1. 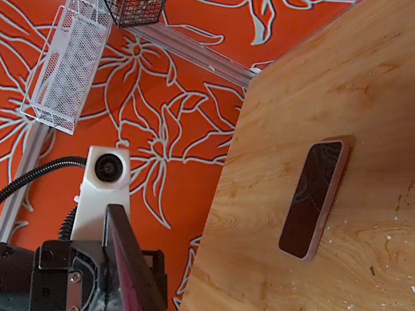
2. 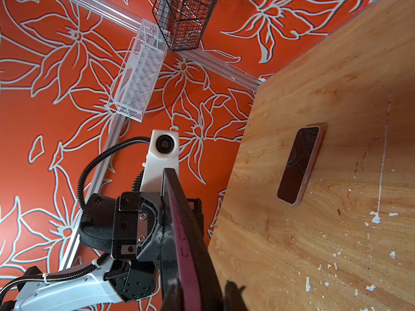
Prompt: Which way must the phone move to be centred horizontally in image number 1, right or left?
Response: left

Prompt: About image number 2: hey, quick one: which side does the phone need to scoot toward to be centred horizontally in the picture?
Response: left

